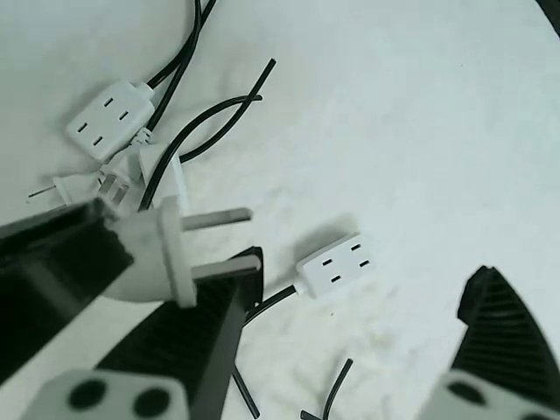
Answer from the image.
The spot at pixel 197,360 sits 8 centimetres from the camera.
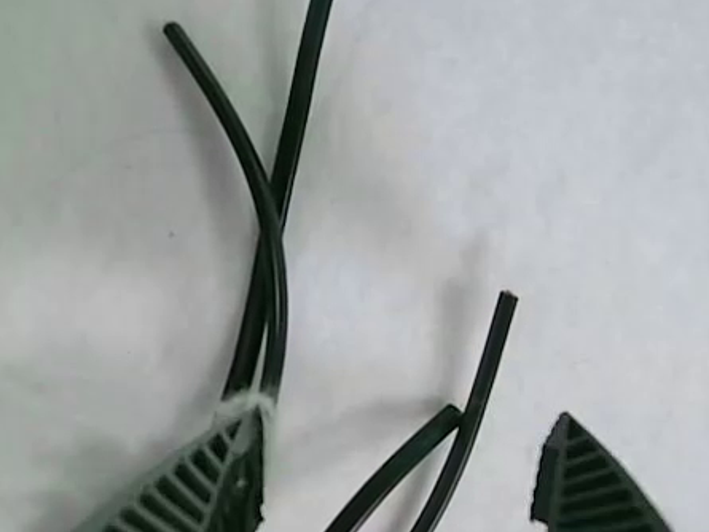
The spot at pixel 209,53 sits 15 centimetres from the camera.
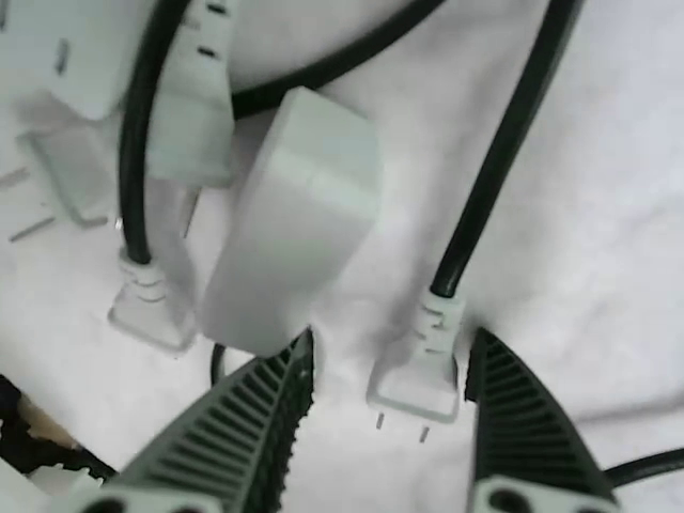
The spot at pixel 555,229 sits 9 centimetres from the camera.
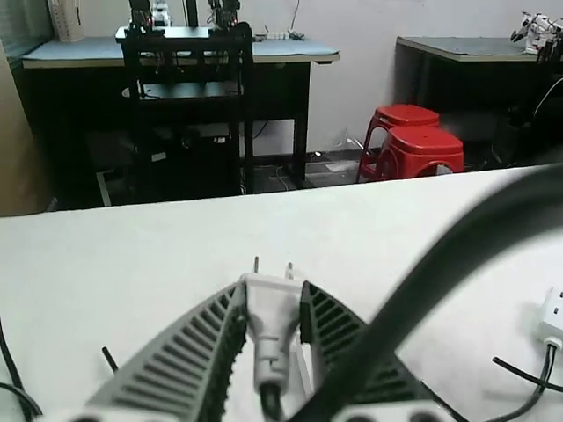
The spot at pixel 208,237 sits 41 centimetres from the camera.
